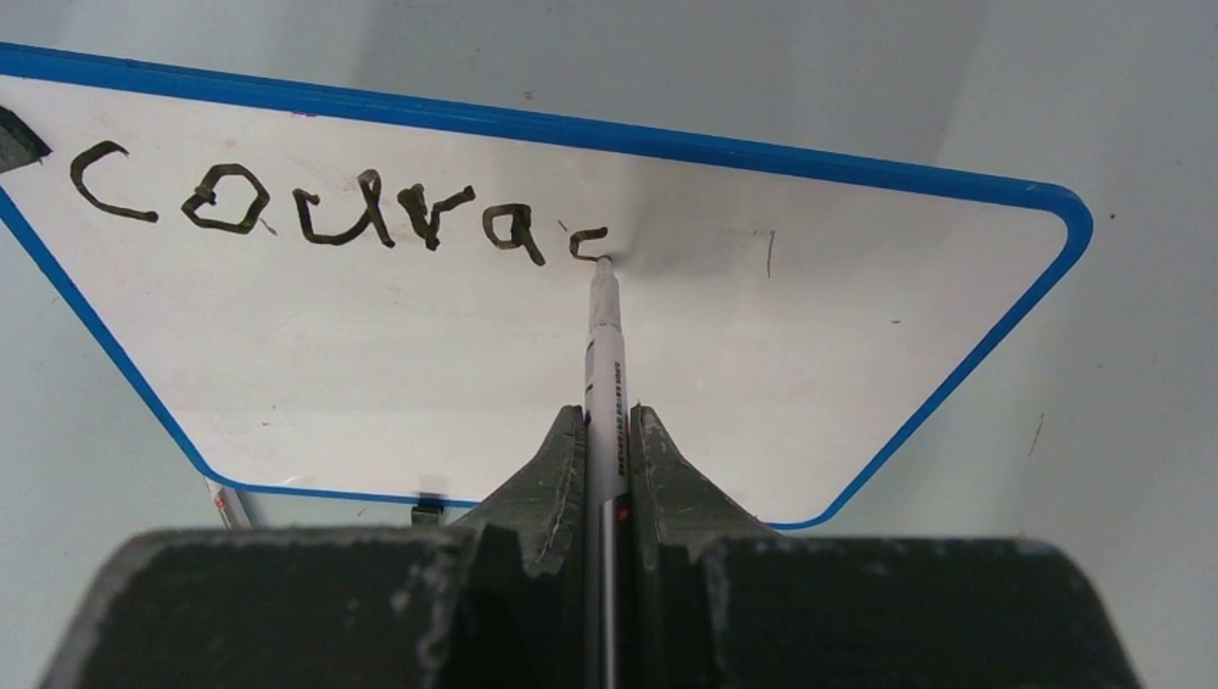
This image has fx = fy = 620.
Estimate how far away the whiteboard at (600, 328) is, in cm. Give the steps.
Real size: about 29.9 cm
Opposite edges: (31, 255), (964, 375)
Size in the image = sqrt((964 - 31)^2 + (375 - 255)^2) = 941 px
Depth = focal length * real size / size in the image = 620 * 29.9 / 941 = 19.7 cm
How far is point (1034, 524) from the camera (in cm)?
34.5
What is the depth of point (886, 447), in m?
0.249
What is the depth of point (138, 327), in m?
0.206
